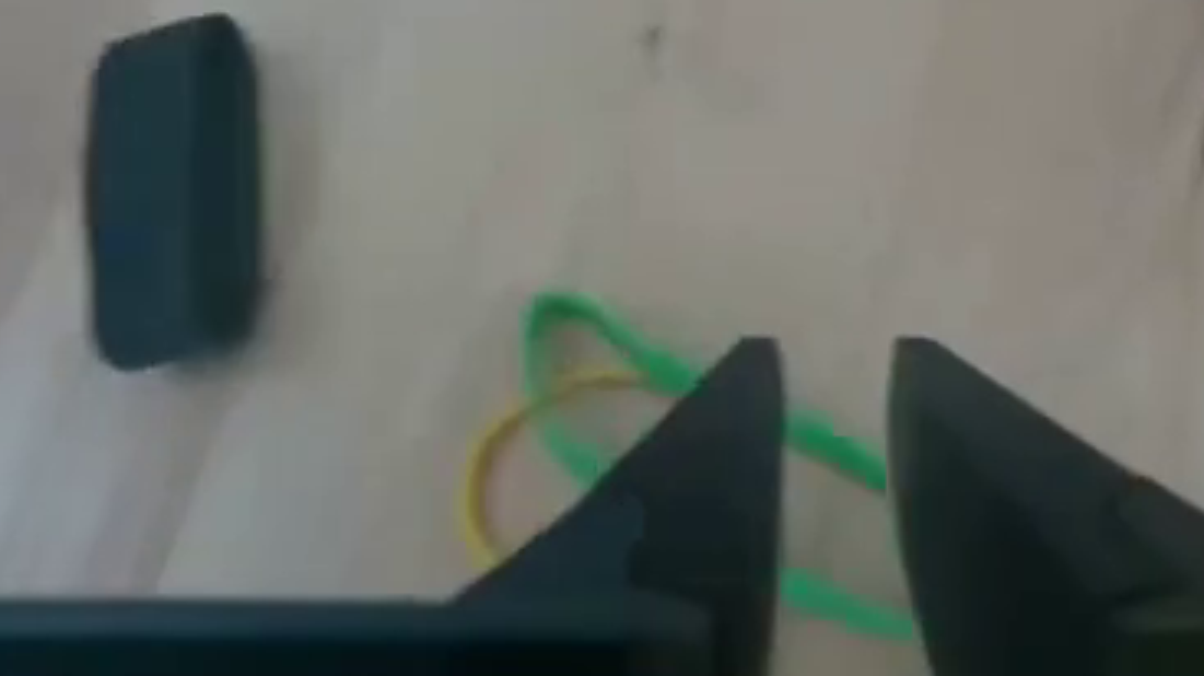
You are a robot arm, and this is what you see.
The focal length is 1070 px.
How long is the black block in reality? Answer in a sentence.
The object referred to as the black block is roughly 0.054 m long.
camera to the black block distance pls
Answer in a sentence.
The photo places the black block at a depth of 0.162 m.
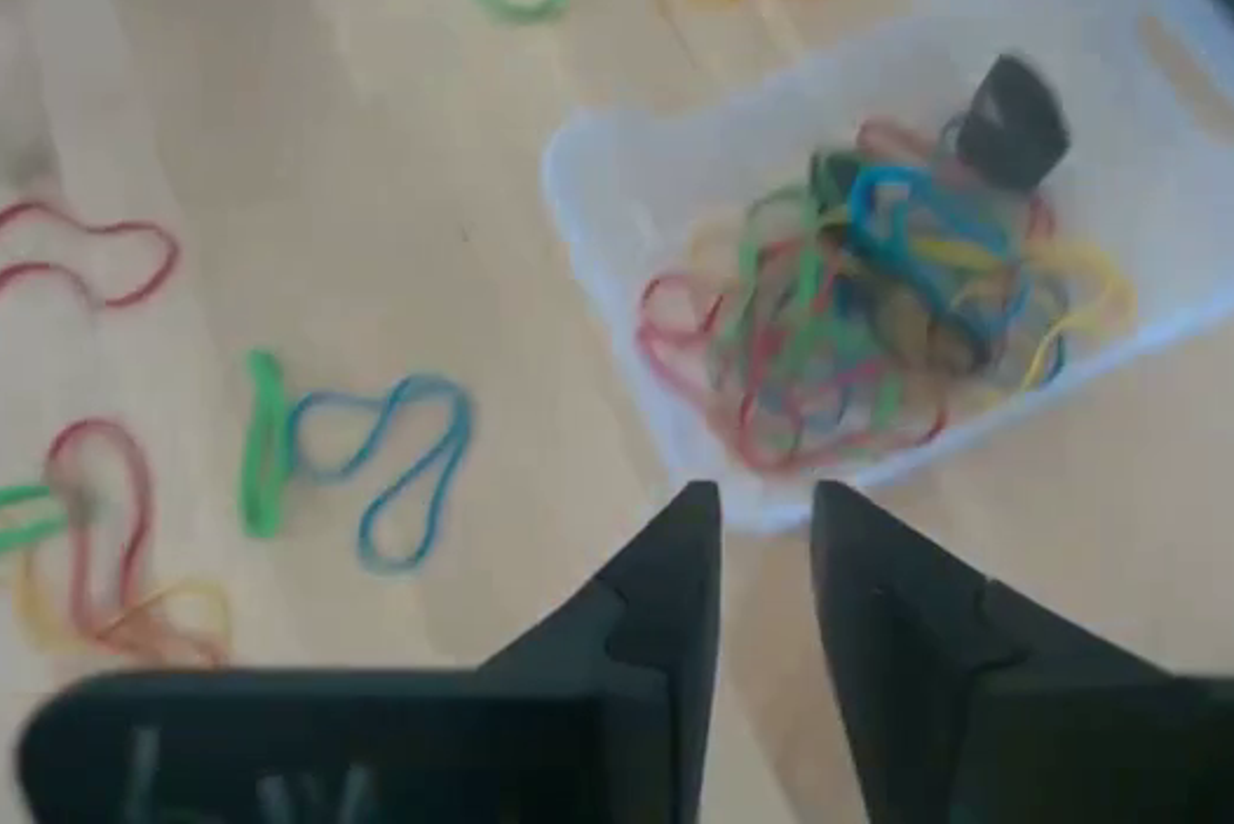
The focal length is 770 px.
camera to the small black block distance pls
Answer in a sentence.
The photo places the small black block at a depth of 0.274 m.
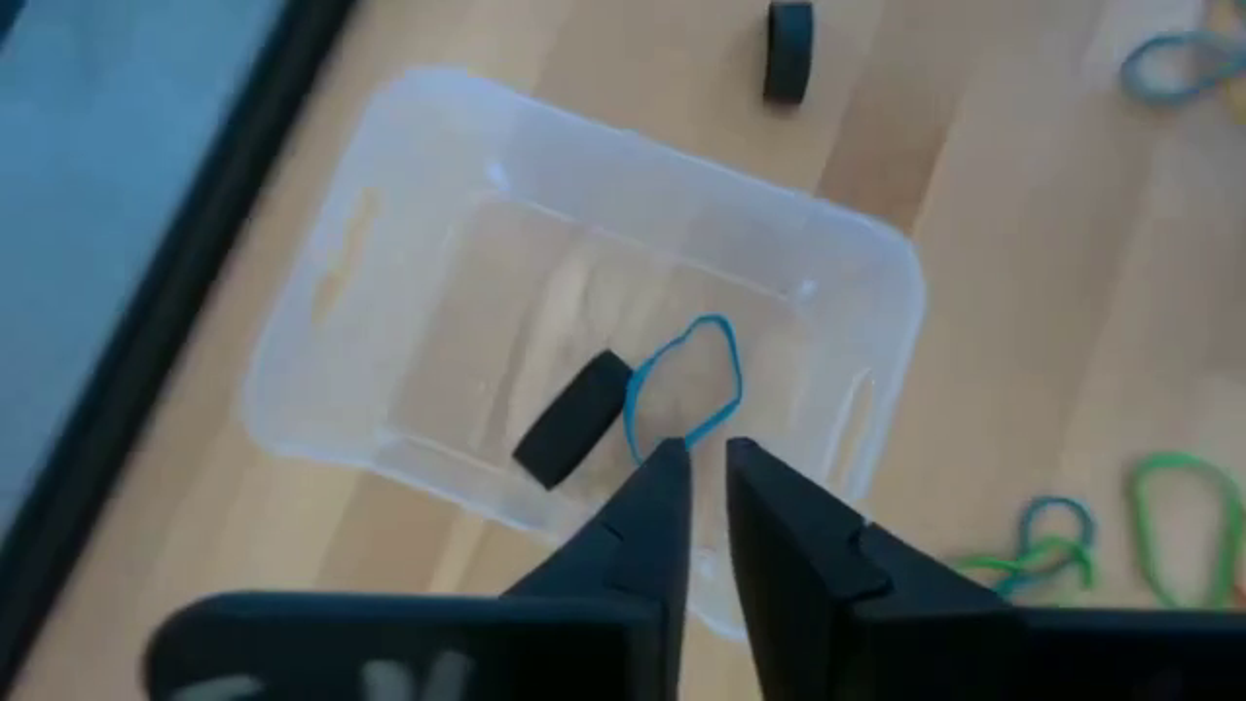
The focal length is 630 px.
camera to the small black block distance pls
Answer in a sentence.
The photo places the small black block at a depth of 0.256 m.
